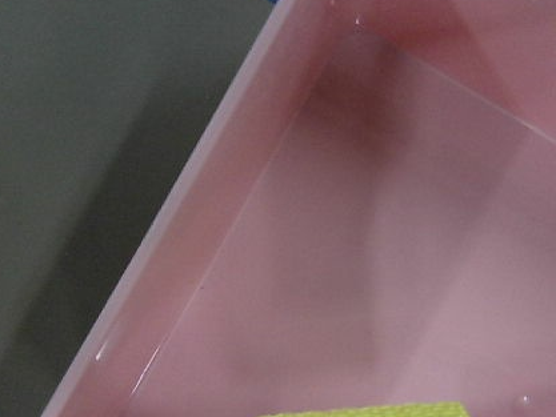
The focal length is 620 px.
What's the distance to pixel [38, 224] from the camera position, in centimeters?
27.8
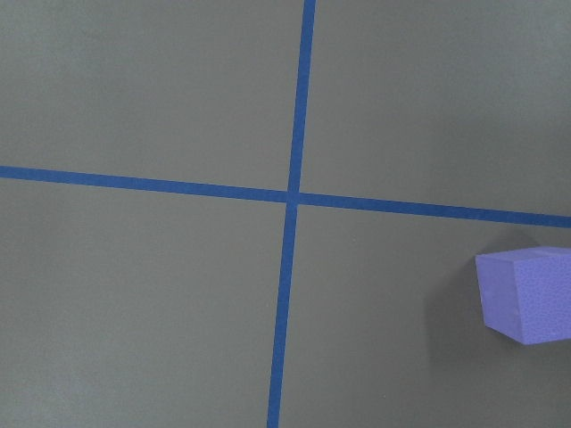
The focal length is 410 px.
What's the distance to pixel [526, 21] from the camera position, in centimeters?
35.6
